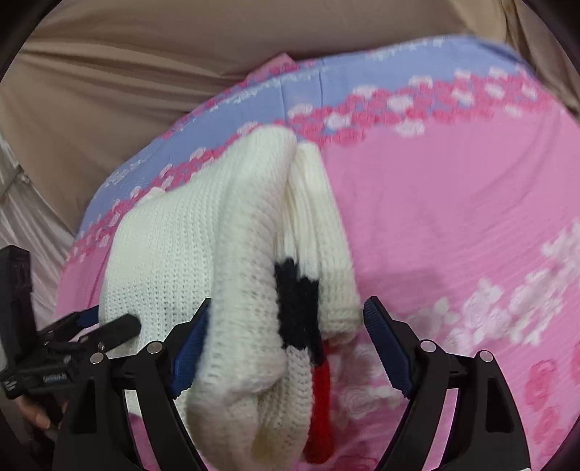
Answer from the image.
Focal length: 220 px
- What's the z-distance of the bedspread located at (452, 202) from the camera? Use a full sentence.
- From where the picture was taken, the bedspread located at (452, 202) is about 14 cm away.
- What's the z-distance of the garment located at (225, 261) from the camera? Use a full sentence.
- From where the picture was taken, the garment located at (225, 261) is about 11 cm away.
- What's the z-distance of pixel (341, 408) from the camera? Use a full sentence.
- From where the picture was taken, pixel (341, 408) is about 11 cm away.
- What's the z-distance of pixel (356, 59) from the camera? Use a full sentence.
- From where the picture was taken, pixel (356, 59) is about 31 cm away.
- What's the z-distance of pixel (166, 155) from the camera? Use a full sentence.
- From where the picture was taken, pixel (166, 155) is about 41 cm away.
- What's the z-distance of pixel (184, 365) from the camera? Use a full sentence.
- From where the picture was taken, pixel (184, 365) is about 7 cm away.
